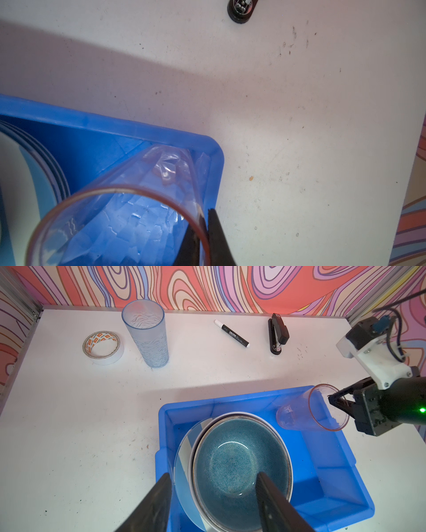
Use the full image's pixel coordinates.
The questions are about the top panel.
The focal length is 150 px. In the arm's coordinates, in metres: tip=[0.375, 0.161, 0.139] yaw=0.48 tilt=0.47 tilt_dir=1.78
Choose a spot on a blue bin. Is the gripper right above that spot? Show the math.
Blue bin: pixel (138, 129)
Going straight down, the gripper lands at: (197, 195)
Offset right in the image ≈ -0.046 m
Offset up in the image ≈ 0.052 m
Image right, in the arm's axes = (cos(yaw), sin(yaw)) = (cos(0.48), sin(0.48)) = (0.887, 0.462)
Image up, in the arm's axes = (-sin(yaw), cos(yaw)) = (-0.462, 0.887)
Move = offset right · image right + offset up · image up = -0.046 · (0.887, 0.462) + 0.052 · (-0.462, 0.887) = (-0.065, 0.025) m
New position = tip + move = (0.375, 0.161) + (-0.065, 0.025) = (0.310, 0.186) m
Distance to move = √((-0.065)² + 0.025²) = 0.070 m
Lined up (within 0.02 m)? 0.070 ≥ 0.02, so no
